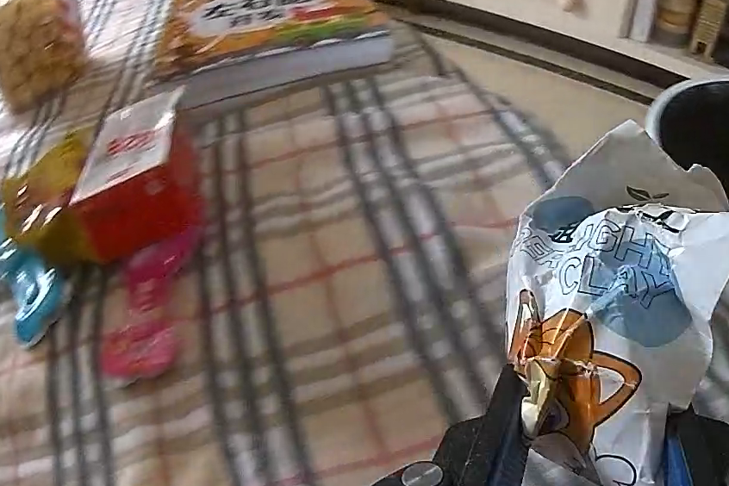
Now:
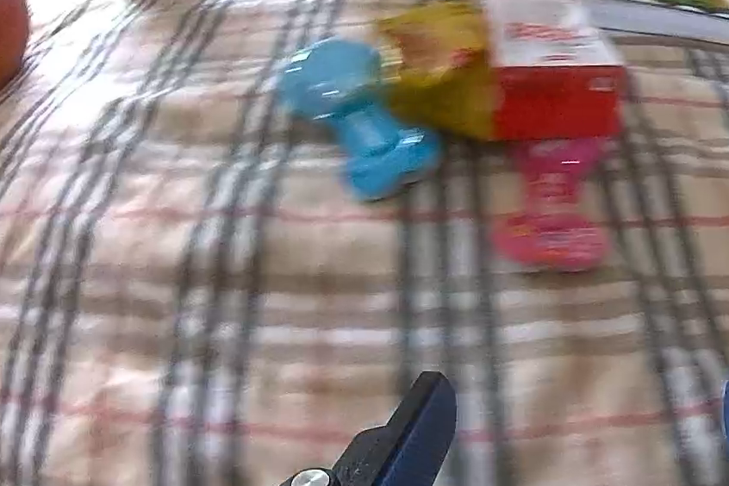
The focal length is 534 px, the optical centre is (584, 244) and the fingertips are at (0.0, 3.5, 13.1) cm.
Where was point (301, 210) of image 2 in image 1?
out of view
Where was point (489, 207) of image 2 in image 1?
[105, 328]
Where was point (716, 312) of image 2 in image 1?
[293, 383]
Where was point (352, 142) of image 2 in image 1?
[19, 295]
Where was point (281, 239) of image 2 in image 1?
out of view
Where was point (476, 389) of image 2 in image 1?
out of view
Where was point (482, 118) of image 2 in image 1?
[89, 246]
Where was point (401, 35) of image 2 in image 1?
[31, 188]
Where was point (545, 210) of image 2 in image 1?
[137, 321]
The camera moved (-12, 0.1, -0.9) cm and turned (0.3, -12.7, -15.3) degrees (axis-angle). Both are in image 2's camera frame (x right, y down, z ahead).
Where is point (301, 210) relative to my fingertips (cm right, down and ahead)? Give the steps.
Same point in image 1: out of view, so can't triangulate
Depth by eye ≈ 17.1 cm
Right of the camera ≈ -10.1 cm
Down from the camera ≈ -1.2 cm
From the fingertips = (right, down, depth) − fingertips = (-10.1, -1.2, 17.1) − (0.0, 3.5, 13.1) = (-10.1, -4.7, 4.0) cm
Between the fingers? no
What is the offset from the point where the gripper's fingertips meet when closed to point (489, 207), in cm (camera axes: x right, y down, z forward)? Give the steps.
Same point in image 1: (105, 328)
Lens distortion: too large to triangulate
Depth by eye ≈ 19.0 cm
Right of the camera = (x − centre x) × depth ÷ focal length = (489 − 584) × 19.0 ÷ 534 = -3.4 cm
Down from the camera = (y − centre y) × depth ÷ focal length = (207 − 244) × 19.0 ÷ 534 = -1.3 cm
From the fingertips = (right, down, depth) − fingertips = (-3.4, -1.3, 19.0) − (0.0, 3.5, 13.1) = (-3.4, -4.8, 5.9) cm
Between the fingers? no
